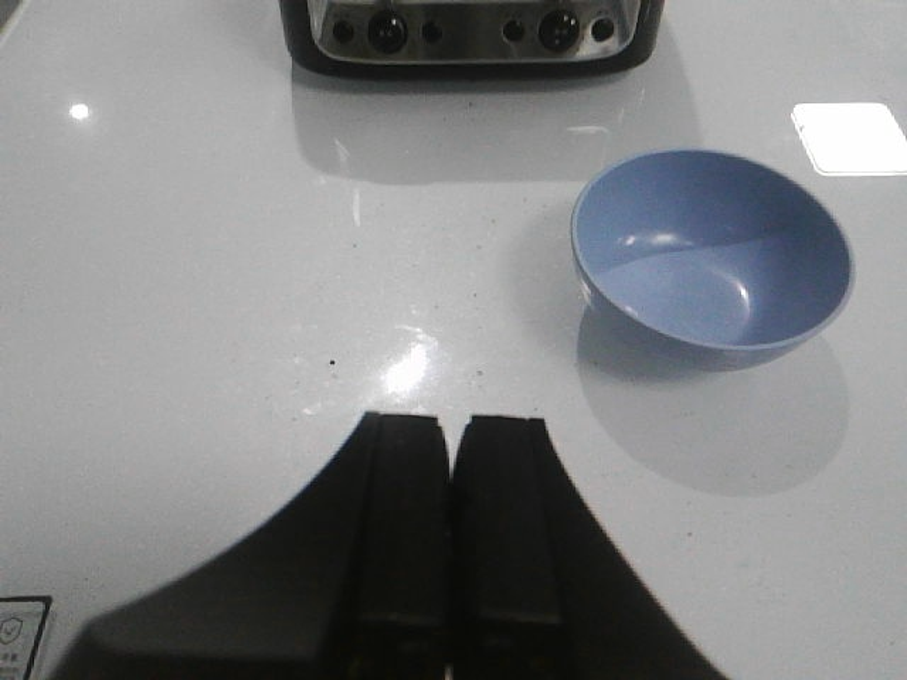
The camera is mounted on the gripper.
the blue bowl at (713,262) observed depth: 40.0 centimeters
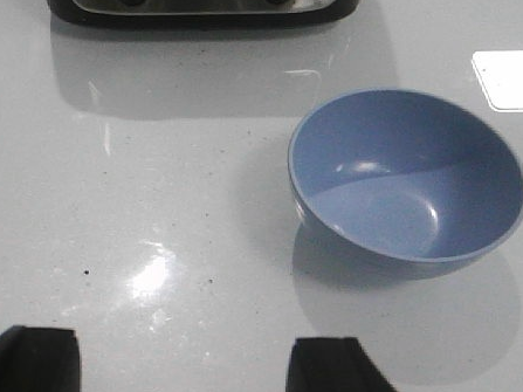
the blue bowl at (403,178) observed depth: 39.4 centimeters
